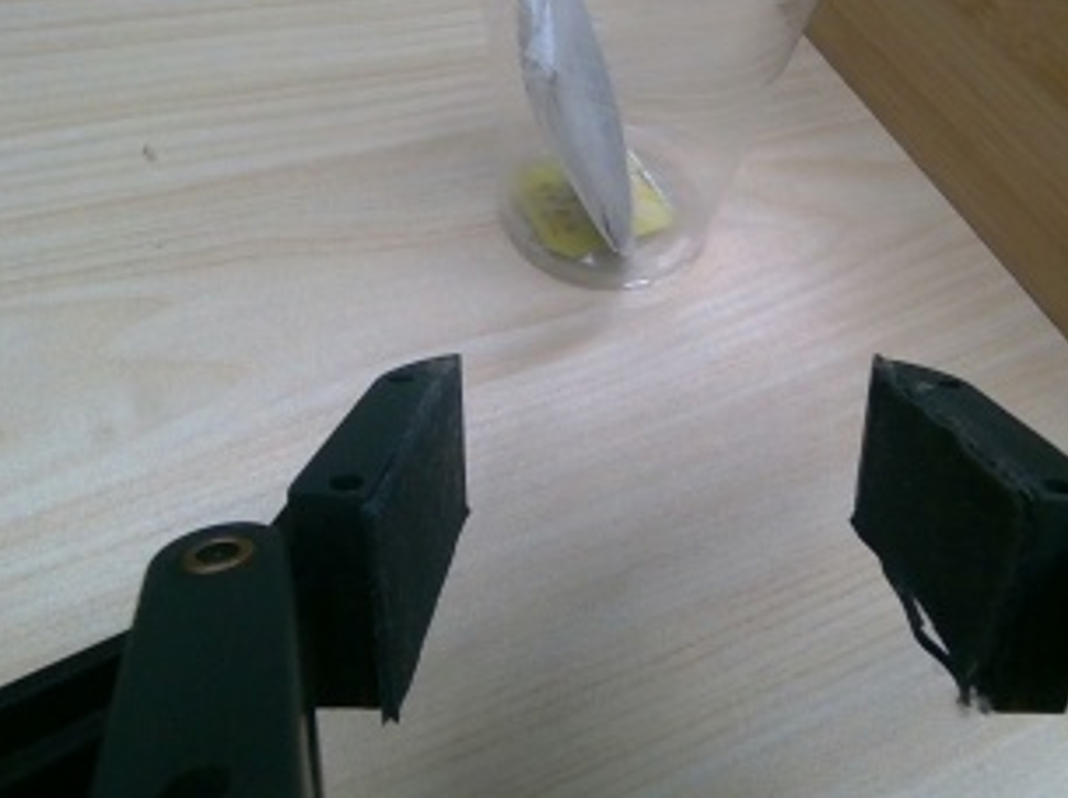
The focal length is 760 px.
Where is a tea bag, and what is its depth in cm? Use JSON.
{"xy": [562, 68], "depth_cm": 12.3}
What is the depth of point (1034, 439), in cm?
7.9
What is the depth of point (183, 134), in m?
0.178
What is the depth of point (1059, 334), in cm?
17.4
